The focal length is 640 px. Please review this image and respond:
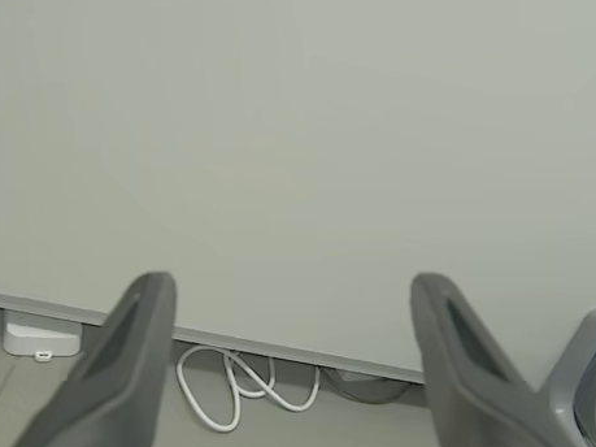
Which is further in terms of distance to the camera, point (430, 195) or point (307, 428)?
point (307, 428)

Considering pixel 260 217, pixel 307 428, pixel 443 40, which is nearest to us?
pixel 443 40

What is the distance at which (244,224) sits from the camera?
29.69 inches

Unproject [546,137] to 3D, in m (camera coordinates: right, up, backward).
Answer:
(0.285, 0.100, -0.724)

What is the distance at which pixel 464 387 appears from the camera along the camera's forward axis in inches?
2.87

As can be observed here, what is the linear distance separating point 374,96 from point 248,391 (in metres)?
0.43

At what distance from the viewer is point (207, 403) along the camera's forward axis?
2.699 feet

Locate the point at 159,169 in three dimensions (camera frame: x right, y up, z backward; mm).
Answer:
(-154, 60, -714)

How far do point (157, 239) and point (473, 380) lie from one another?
2.321 ft

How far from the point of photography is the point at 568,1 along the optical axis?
0.65 metres

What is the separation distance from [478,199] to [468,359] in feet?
2.32

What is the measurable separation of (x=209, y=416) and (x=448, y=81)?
1.635 feet

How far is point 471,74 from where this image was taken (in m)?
0.68

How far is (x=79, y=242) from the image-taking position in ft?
2.46

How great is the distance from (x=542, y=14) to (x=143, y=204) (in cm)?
47.9

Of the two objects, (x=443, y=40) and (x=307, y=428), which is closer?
(x=443, y=40)

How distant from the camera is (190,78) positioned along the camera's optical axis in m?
0.67

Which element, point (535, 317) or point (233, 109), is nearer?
point (233, 109)

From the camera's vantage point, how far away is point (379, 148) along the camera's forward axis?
0.72 metres

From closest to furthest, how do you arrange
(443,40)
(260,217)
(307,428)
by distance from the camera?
(443,40)
(260,217)
(307,428)

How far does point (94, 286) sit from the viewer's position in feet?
2.57

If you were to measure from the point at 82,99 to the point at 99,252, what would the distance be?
0.19 metres

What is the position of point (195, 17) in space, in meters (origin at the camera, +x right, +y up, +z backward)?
(-0.101, 0.205, -0.641)
